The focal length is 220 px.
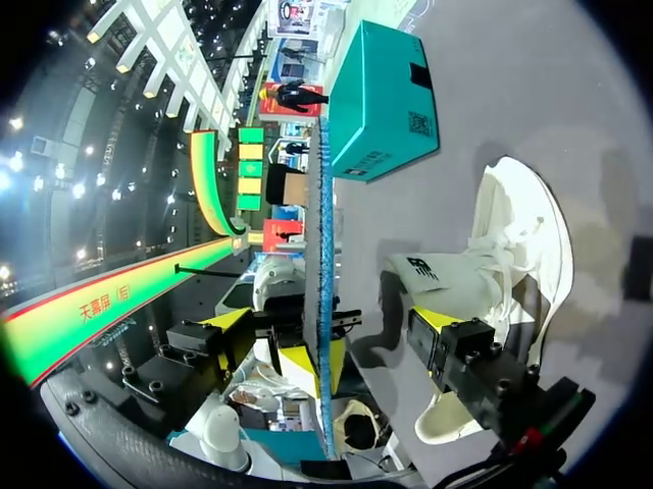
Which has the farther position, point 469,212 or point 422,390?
point 422,390

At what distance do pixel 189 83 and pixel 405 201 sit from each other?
324.94 inches

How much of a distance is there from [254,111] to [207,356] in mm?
8702

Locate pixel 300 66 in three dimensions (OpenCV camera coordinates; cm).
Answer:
(-106.2, -578.6, 575.6)

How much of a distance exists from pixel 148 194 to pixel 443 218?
23.154 feet

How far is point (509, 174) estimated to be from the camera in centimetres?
14.0

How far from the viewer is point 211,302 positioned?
6.247 metres

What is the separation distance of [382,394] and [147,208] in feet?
22.911

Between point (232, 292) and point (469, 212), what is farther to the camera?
point (232, 292)

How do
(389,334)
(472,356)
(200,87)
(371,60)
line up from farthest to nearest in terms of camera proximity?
(200,87), (389,334), (371,60), (472,356)

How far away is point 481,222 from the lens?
0.189 meters

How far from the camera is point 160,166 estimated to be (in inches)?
191.81

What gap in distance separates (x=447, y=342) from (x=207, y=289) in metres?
7.753

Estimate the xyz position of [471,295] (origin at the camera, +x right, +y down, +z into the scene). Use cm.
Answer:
(8.8, 3.9, 11.1)

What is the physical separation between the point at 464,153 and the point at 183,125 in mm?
8154

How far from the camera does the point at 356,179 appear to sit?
0.635m

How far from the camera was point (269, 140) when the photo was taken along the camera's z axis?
6.739 m

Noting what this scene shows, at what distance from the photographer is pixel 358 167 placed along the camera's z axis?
0.503 meters

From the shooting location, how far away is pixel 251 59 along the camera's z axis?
6.218 meters

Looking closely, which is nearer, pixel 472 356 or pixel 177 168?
pixel 472 356

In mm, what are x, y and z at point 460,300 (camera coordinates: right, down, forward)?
(77, 39, 108)

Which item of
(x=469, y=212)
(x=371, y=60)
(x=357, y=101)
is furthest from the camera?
(x=357, y=101)

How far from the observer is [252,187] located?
6.960 meters
